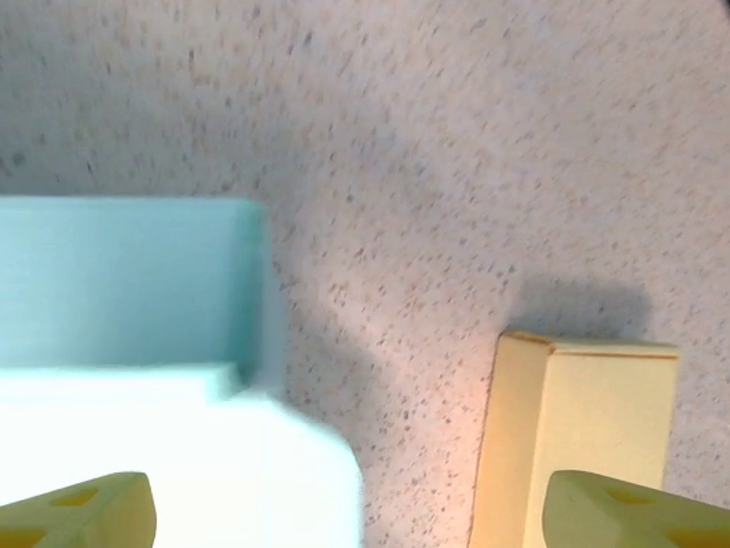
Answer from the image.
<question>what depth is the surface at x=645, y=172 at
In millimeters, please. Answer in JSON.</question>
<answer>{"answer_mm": 365}</answer>
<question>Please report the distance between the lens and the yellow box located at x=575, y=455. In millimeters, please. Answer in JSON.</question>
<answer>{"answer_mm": 295}</answer>
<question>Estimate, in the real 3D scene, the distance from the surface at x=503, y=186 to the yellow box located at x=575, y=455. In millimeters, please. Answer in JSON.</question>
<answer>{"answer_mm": 156}</answer>
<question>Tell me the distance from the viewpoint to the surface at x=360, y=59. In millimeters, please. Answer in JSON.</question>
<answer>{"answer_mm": 277}</answer>
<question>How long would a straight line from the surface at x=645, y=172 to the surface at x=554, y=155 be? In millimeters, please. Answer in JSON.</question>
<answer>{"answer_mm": 78}</answer>
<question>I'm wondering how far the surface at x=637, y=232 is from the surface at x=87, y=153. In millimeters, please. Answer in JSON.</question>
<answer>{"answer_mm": 330}</answer>
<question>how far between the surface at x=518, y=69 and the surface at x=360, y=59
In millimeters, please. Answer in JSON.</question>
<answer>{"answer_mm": 100}</answer>
